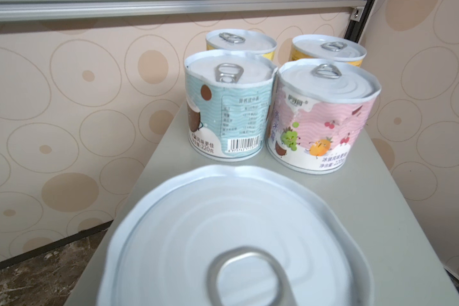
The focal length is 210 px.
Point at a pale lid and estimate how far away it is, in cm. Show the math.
Location: (331, 81)
Edges: (279, 73), (380, 89)
Size in the image = √((380 - 279)² + (89 - 73)²) = 102 px
Actual size ≈ 7.4 cm
Distance = focal length · actual size / size in the image = 210 · 7.4 / 102 = 15.2 cm
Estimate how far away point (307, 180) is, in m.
0.178
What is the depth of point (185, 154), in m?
0.191
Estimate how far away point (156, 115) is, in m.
0.479
